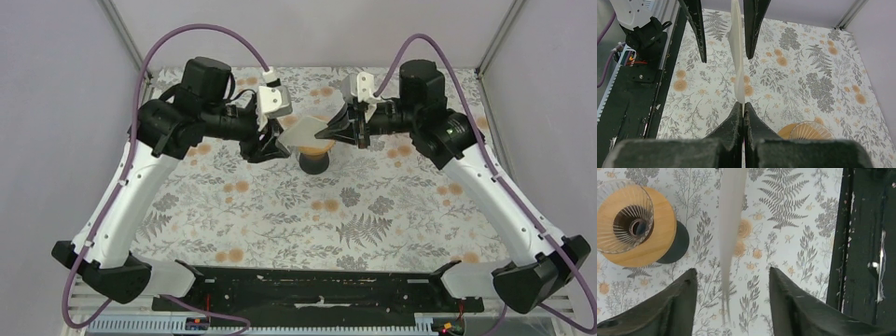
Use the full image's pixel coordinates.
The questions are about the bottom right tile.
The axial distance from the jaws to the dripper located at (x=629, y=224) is 19.0 cm.
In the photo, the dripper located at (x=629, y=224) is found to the left of the gripper.
